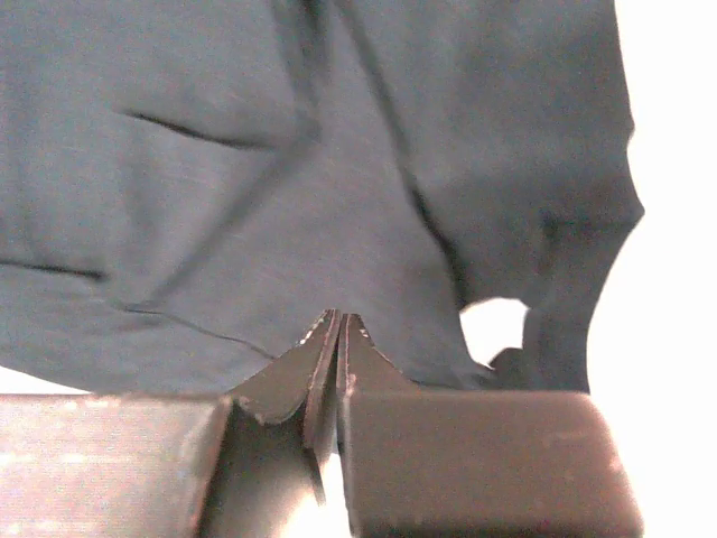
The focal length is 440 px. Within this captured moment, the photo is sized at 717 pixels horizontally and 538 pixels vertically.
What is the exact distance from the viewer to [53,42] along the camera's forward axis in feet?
0.663

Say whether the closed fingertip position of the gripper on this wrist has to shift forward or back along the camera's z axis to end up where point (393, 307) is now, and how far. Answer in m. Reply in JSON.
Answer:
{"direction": "forward", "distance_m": 0.059}

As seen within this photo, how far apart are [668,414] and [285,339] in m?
0.189

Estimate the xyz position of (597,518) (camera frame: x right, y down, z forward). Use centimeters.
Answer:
(1.6, 1.6, 2.9)

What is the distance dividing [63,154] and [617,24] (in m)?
0.268

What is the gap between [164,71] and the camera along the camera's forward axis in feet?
0.610

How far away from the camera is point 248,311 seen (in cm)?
25.2

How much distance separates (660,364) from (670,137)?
0.093 metres

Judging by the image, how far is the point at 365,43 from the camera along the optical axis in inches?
5.79

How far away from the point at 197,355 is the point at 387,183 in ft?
0.647

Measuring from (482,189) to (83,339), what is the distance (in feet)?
1.135

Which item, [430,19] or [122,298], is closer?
[430,19]

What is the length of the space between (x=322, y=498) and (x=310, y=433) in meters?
0.025

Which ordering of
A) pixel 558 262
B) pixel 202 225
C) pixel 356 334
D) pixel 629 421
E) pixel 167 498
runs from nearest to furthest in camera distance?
pixel 167 498 → pixel 356 334 → pixel 558 262 → pixel 629 421 → pixel 202 225

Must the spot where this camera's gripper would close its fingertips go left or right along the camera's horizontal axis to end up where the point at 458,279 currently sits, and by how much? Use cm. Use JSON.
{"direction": "right", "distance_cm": 4.9}

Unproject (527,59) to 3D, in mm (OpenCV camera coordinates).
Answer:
(51, -66, 132)

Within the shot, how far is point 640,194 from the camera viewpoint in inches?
5.62

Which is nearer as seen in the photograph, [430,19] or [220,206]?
[430,19]

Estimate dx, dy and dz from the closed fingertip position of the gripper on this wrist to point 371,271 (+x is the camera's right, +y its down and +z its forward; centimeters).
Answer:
(1.2, -1.8, 5.2)

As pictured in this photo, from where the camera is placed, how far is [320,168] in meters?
0.182

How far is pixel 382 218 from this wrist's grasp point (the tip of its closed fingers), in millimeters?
55

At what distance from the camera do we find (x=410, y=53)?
0.469 feet

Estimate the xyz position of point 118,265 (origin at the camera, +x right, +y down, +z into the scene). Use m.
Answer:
(-0.156, -0.007, 0.282)

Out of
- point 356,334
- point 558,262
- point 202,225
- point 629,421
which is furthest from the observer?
point 202,225

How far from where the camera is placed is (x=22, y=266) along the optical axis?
0.333 meters

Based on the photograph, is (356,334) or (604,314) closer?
(356,334)

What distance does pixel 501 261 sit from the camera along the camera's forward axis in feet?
0.569
